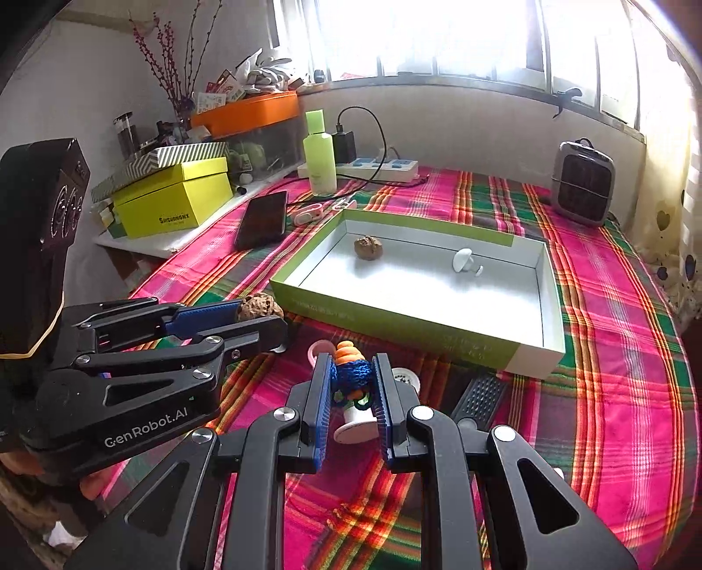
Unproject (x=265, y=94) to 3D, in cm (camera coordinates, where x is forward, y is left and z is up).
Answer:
(47.2, 19.1, 45.6)

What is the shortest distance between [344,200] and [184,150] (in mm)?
324

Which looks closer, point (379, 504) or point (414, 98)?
point (379, 504)

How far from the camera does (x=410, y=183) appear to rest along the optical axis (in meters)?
0.468

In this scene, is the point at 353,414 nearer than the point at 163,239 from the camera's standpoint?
Yes

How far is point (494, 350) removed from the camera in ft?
0.540

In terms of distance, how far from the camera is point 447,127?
52.1cm

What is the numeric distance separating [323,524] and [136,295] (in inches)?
15.22

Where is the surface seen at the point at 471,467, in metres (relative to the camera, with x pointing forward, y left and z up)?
(0.063, -0.037, -0.052)

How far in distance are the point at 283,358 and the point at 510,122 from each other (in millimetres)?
656

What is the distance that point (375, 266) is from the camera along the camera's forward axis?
0.283m

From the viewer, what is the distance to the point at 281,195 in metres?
0.443

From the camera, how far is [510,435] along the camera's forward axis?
6.2 centimetres

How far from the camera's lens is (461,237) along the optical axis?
274 millimetres

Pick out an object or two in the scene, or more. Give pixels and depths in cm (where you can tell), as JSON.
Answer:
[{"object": "box", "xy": [395, 320], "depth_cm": 19.0}, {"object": "pink clip", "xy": [318, 351]}, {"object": "black remote", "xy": [481, 397], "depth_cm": 14.3}]

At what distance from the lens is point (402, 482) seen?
0.131m

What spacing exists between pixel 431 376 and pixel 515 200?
390 mm

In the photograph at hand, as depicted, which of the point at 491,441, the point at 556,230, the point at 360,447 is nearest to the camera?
the point at 491,441
